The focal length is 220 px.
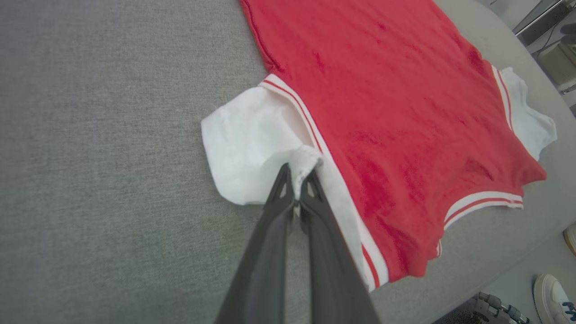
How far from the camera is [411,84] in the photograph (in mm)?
231

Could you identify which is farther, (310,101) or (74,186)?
(310,101)

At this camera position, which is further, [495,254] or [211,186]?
[495,254]

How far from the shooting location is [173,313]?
0.12 m

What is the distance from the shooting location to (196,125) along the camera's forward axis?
0.486 feet

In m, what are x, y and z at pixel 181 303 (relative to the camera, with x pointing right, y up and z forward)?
(-0.059, -0.083, 0.120)

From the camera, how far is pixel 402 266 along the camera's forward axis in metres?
0.14

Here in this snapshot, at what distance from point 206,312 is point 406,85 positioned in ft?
0.85

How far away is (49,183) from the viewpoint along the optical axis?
11.4 cm

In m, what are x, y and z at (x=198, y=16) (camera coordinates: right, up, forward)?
(-0.074, 0.114, 0.180)

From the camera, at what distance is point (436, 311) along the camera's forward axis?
16.8 cm

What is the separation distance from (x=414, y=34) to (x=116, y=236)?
0.35m

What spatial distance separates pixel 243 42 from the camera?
0.603 ft

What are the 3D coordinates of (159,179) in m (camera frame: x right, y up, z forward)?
(-0.077, -0.015, 0.132)

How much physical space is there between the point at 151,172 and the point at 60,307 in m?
0.08

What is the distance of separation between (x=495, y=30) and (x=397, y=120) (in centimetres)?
44.1

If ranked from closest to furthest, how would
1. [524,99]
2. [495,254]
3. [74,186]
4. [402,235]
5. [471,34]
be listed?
1. [74,186]
2. [402,235]
3. [495,254]
4. [524,99]
5. [471,34]

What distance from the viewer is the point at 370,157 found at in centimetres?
17.2

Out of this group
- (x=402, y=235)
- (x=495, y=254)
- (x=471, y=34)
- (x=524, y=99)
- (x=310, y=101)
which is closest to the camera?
(x=402, y=235)

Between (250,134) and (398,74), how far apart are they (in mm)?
180

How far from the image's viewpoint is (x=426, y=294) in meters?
0.17

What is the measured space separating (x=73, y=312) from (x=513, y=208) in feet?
1.27

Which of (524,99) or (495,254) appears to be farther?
(524,99)
